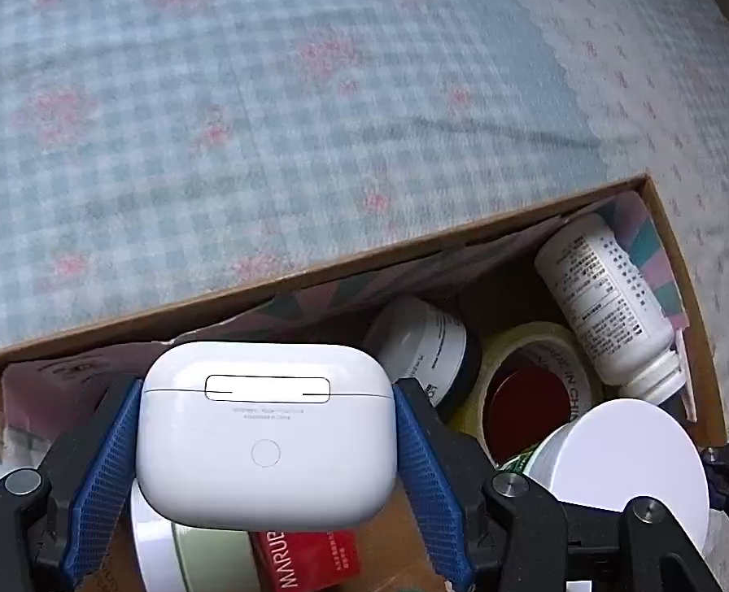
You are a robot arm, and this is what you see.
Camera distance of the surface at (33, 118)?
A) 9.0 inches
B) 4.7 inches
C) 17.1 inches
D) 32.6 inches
A) 9.0 inches
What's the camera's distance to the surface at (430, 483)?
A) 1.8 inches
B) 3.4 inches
B) 3.4 inches
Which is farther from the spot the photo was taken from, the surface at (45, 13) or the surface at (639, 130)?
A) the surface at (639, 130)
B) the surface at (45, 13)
A) the surface at (639, 130)
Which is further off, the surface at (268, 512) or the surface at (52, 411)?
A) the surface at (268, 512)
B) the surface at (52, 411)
B) the surface at (52, 411)
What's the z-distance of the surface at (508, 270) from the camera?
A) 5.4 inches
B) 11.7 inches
B) 11.7 inches
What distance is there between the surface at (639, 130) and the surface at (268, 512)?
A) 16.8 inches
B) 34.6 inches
A) 16.8 inches
